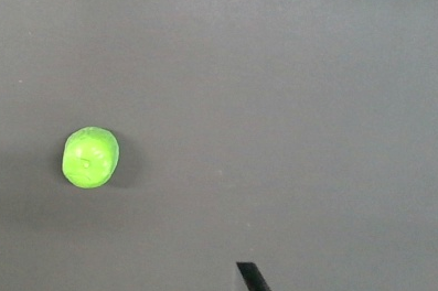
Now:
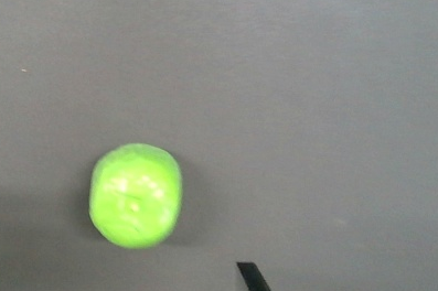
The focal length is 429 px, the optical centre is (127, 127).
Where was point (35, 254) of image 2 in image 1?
[31, 193]
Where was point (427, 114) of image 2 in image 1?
[270, 106]
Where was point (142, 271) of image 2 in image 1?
[97, 203]
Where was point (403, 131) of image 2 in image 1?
[256, 117]
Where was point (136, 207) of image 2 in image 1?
[87, 165]
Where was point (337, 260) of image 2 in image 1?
[216, 195]
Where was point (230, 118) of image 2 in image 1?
[148, 109]
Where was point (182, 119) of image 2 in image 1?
[119, 110]
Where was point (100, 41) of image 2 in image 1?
[67, 62]
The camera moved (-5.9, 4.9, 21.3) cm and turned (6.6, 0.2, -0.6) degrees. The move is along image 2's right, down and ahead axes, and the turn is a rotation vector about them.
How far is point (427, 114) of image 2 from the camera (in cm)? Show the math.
In image 1: (270, 106)
Lens distortion: small
Corrected for the turn = (270, 106) rotated by (-6.6, -0.2, 0.6) degrees = (268, 157)
Parallax in x = 268 - 427 = -159 px
Pixels from centre = 268 - 127 = 141 px
Depth = (focal length · move right - pixels from centre · move ahead) / parallax = (429 · (-5.9) - 141 · 21.3) / (-159) = (-2531.1 - 3003.3) / (-159) = -5534.4 / (-159) = 34.8 cm
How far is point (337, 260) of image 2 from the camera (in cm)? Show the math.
In image 1: (216, 195)
Lens distortion: small
Corrected for the turn = (216, 195) rotated by (-6.6, -0.2, 0.6) degrees = (216, 248)
Parallax in x = 216 - 337 = -121 px
Pixels from centre = 216 - 127 = 89 px
Depth = (focal length · move right - pixels from centre · move ahead) / parallax = (429 · (-5.9) - 89 · 21.3) / (-121) = (-2531.1 - 1895.7) / (-121) = -4426.8 / (-121) = 36.6 cm
